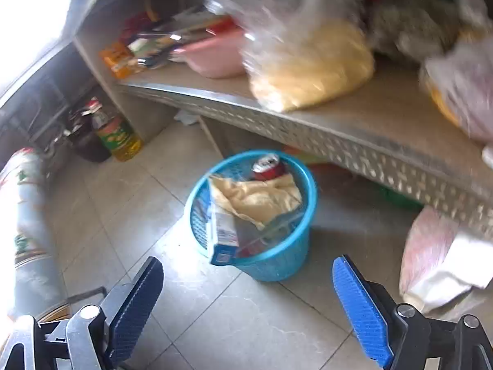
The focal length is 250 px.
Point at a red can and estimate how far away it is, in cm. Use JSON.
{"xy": [268, 169], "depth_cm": 47.1}
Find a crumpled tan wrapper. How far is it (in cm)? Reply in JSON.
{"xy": [253, 198], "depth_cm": 43.4}
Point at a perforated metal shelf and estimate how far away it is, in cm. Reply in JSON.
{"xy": [324, 131], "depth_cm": 29.1}
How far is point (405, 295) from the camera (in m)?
0.412
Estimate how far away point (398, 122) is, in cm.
25.5
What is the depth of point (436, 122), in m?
0.234
